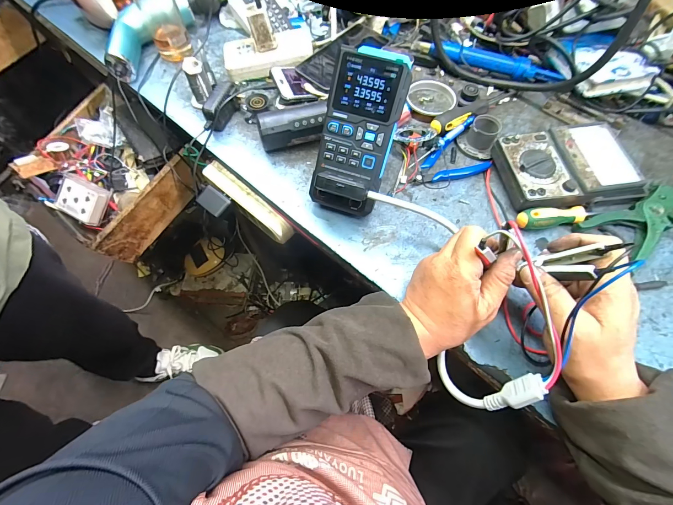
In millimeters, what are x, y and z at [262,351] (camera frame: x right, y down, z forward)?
(-73, 97, 306)

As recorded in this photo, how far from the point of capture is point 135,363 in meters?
0.860

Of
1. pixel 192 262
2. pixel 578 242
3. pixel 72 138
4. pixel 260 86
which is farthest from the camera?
pixel 192 262

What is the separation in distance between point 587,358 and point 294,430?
0.259 meters

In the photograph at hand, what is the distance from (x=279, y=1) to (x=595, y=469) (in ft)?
2.633

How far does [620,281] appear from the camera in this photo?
25.4 centimetres

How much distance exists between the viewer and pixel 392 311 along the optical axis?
12.51 inches

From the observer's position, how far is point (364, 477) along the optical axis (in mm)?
303

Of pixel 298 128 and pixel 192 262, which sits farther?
pixel 192 262

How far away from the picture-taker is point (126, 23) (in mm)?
546

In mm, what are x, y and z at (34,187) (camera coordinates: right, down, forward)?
(-597, -128, 616)

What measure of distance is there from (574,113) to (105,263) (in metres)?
1.509

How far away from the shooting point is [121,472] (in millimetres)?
176

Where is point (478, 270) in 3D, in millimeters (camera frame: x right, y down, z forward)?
(128, 16, 282)

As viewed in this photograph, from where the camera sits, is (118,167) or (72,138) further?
(72,138)

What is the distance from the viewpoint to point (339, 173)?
388 mm

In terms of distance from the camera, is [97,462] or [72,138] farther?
[72,138]

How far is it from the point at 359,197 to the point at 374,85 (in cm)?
12.5

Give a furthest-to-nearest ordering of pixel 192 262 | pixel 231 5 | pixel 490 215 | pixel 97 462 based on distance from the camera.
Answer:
pixel 192 262, pixel 231 5, pixel 490 215, pixel 97 462

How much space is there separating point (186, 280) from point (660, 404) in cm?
119.3

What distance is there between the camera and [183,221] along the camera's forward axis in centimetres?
114.0

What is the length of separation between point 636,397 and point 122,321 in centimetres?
89.4

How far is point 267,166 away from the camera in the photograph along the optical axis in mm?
465
